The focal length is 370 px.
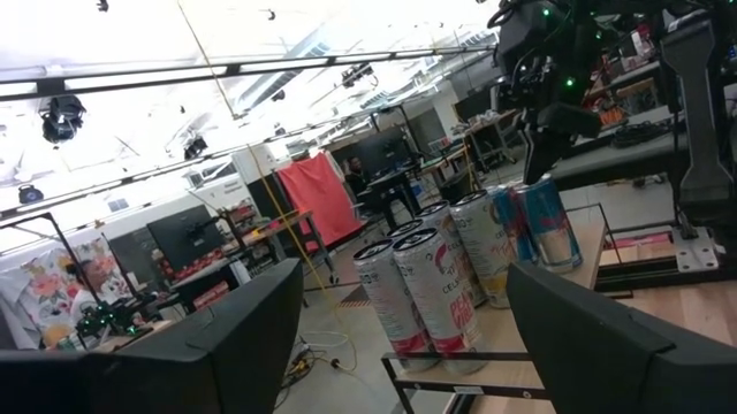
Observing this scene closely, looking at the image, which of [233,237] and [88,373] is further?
[233,237]

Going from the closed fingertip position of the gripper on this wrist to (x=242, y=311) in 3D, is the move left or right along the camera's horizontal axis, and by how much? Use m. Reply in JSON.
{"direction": "left", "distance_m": 0.035}

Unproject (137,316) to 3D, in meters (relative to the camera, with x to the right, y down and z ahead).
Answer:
(-1.770, 0.806, 2.793)

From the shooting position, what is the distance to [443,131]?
5.012 m

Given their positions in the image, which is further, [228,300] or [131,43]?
[131,43]

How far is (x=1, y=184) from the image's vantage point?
3.783 meters

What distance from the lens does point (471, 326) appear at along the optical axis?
1.310ft

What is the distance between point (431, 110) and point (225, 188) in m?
2.873

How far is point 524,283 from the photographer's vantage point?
0.314 feet

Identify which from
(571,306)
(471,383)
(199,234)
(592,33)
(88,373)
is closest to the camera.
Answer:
(88,373)

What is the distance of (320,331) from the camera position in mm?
3404

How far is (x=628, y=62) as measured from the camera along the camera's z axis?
3.635 meters

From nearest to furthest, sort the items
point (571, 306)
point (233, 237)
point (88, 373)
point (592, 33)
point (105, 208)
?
point (88, 373) → point (571, 306) → point (592, 33) → point (233, 237) → point (105, 208)

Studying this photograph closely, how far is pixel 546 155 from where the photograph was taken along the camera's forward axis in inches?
18.82

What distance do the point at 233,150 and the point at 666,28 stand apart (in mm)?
4719

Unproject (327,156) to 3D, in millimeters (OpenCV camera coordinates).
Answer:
(-587, -711, 4971)

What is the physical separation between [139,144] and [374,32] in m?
3.137

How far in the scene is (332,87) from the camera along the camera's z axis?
4848mm

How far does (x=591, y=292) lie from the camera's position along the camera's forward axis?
0.267ft

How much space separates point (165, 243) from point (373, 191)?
2.323m

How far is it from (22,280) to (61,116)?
156.2cm

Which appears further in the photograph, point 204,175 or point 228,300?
point 204,175

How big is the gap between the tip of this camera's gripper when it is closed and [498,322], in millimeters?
410

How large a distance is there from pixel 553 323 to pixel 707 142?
67.3 cm

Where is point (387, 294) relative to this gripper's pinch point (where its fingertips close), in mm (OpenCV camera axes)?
(8, 77, 316)

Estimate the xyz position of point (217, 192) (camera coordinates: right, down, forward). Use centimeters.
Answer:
(-195.8, -22.5, 470.8)

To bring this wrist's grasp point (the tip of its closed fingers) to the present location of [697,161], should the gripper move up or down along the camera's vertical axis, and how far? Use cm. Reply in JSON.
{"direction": "up", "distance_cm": 9.4}
